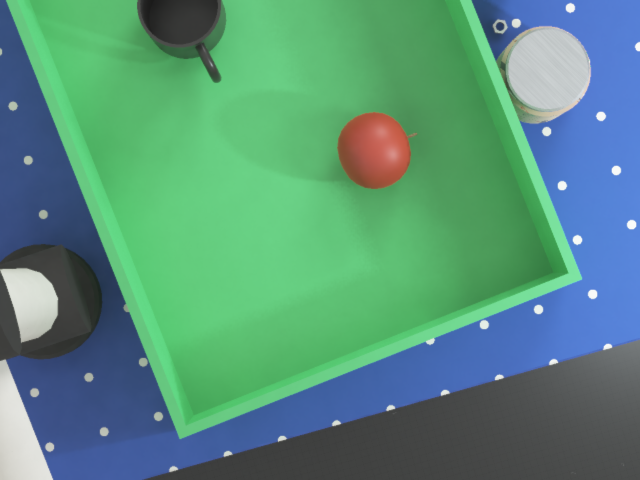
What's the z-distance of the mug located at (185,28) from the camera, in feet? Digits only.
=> 6.3
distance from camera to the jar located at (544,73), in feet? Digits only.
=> 5.9
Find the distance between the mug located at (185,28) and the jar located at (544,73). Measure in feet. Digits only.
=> 1.2
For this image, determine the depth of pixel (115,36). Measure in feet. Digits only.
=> 6.3
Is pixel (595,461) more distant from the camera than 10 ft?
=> No.
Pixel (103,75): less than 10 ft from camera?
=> Yes.
